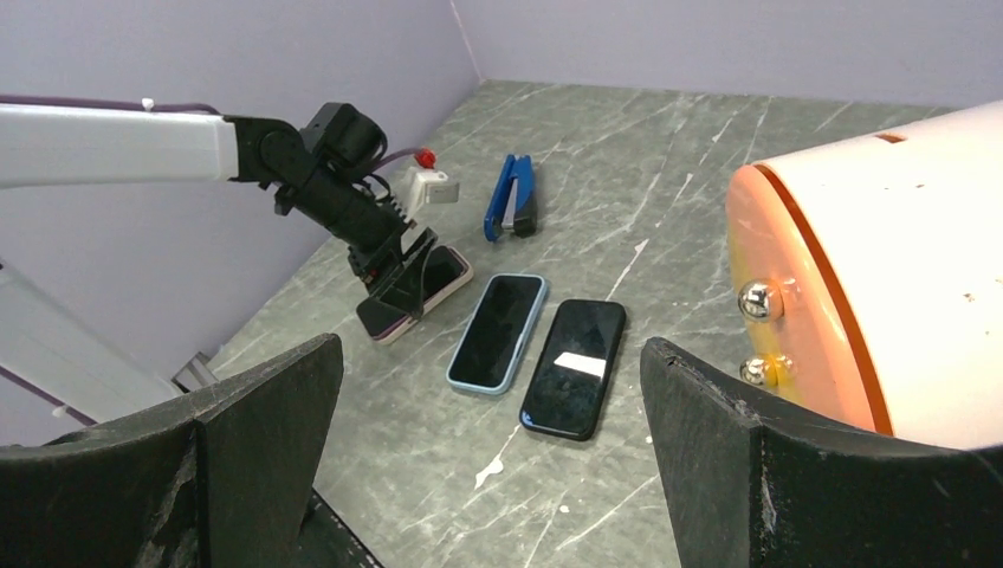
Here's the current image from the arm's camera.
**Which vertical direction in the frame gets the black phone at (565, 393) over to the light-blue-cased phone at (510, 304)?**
up

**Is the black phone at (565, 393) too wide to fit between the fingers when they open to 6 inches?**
nope

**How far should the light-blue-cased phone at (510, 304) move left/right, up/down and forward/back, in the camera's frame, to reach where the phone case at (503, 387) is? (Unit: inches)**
left by 0.3, then down by 3.2, then back by 2.5

